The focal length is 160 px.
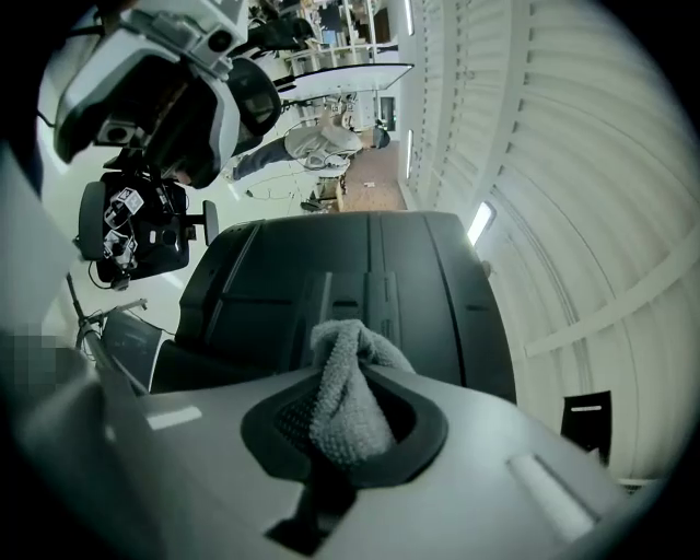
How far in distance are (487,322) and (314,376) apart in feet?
1.03

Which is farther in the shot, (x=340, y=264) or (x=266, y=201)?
(x=266, y=201)

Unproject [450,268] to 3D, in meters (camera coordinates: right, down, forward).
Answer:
(0.202, -0.022, 0.308)

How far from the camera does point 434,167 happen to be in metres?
2.72

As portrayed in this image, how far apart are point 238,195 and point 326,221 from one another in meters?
1.87

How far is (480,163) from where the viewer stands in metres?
1.38

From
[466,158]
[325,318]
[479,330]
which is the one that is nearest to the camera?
[325,318]

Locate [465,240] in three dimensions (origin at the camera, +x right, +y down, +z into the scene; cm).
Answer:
(29.0, -10.0, 36.5)

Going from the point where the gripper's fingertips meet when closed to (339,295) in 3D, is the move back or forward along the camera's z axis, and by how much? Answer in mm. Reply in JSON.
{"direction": "forward", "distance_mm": 85}

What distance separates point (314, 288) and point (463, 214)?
2.79 meters

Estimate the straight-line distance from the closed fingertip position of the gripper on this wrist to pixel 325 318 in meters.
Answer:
0.07

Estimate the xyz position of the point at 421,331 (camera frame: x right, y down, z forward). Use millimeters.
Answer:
(110, 82, 240)

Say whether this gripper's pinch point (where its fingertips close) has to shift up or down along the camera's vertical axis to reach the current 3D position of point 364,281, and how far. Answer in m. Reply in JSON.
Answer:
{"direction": "up", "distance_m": 0.050}

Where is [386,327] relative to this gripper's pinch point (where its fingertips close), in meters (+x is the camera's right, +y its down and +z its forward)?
(0.044, -0.003, 0.058)

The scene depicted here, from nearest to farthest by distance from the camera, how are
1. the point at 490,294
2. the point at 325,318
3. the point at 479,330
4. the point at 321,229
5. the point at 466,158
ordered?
the point at 325,318, the point at 479,330, the point at 490,294, the point at 321,229, the point at 466,158

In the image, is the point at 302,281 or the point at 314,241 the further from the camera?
the point at 314,241

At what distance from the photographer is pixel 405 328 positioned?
245 millimetres

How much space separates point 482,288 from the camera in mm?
288

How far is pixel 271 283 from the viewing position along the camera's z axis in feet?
1.05

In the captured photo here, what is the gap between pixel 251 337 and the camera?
0.852 feet

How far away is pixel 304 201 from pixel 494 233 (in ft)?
11.37

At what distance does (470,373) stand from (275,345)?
0.31 meters

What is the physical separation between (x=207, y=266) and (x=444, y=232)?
0.60 m

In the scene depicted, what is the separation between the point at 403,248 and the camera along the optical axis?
336 millimetres

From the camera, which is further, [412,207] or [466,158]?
[412,207]

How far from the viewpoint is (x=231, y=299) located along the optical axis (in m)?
0.31

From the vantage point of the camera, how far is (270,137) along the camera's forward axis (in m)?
2.06
